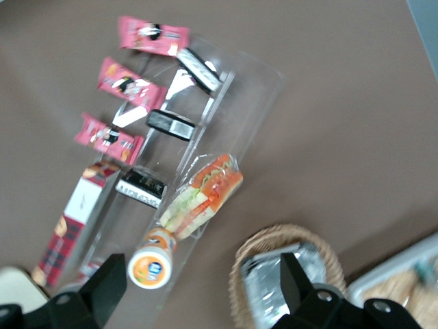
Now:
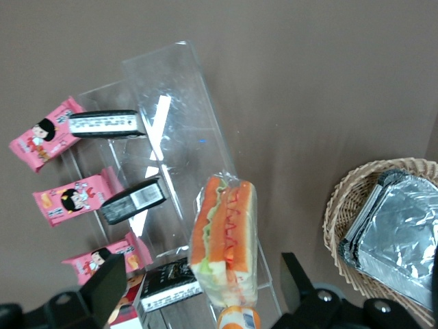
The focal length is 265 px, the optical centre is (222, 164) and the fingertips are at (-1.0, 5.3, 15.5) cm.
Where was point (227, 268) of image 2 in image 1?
[204, 203]
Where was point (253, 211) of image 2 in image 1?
[233, 191]
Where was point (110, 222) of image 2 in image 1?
[147, 123]
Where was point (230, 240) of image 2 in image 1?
[215, 192]
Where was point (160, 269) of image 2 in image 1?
[142, 174]
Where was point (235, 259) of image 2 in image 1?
[212, 202]
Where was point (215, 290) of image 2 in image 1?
[180, 209]
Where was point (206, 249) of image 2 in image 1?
[202, 185]
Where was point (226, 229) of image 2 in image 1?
[216, 186]
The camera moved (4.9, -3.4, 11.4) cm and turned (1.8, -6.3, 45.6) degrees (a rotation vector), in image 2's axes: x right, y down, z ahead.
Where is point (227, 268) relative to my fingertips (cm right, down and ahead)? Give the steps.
Match in image 1: (204, 203)
Lens distortion: small
Corrected for the turn = (204, 203) rotated by (-1.8, 6.3, -45.6) degrees = (267, 201)
Disparity in y = 201 - 268 = -67 px
Pixels from centre = 201 - 164 = 37 px
Depth = (focal length * move down - pixels from centre * move ahead) / disparity = (265 * (-3.4) - 37 * 11.4) / (-67) = (-901 - 421.8) / (-67) = -1322.8 / (-67) = 19.7 cm
Right of the camera = (x - centre x) * depth / focal length = (227 - 222) * 19.7 / 265 = 0.4 cm
Down from the camera = (y - centre y) * depth / focal length = (268 - 164) * 19.7 / 265 = 7.7 cm
Offset = (right, down, depth) - fingertips = (0.4, 7.7, 19.7) - (-1.0, 5.3, 15.5) = (1.4, 2.4, 4.2) cm
Would the fingertips close on that exact spot? no
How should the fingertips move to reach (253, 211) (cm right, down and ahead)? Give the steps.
Match in image 1: (233, 191)
Lens distortion: small
Corrected for the turn = (233, 191) rotated by (-1.8, 6.3, -45.6) degrees = (279, 172)
Disparity in y = 172 - 211 = -39 px
Pixels from centre = 172 - 164 = 8 px
Depth = (focal length * move down - pixels from centre * move ahead) / disparity = (265 * (-3.4) - 8 * 11.4) / (-39) = (-901 - 91.2) / (-39) = -992.2 / (-39) = 25.4 cm
Right of the camera = (x - centre x) * depth / focal length = (253 - 222) * 25.4 / 265 = 3.0 cm
Down from the camera = (y - centre y) * depth / focal length = (211 - 164) * 25.4 / 265 = 4.5 cm
Offset = (right, down, depth) - fingertips = (3.0, 4.5, 25.4) - (-1.0, 5.3, 15.5) = (4.0, -0.8, 9.9) cm
Would the fingertips close on that exact spot? no
